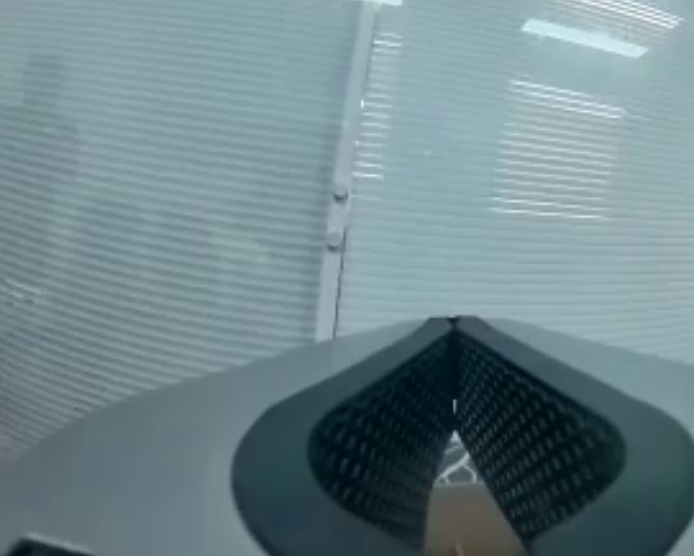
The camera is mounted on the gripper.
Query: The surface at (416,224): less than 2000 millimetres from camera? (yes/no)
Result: yes
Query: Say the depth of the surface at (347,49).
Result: about 743 millimetres
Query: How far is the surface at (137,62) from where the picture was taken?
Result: about 765 millimetres
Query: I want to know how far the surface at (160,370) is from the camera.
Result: about 844 millimetres
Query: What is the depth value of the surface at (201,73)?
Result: about 764 millimetres
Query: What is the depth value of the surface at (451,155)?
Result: about 766 millimetres
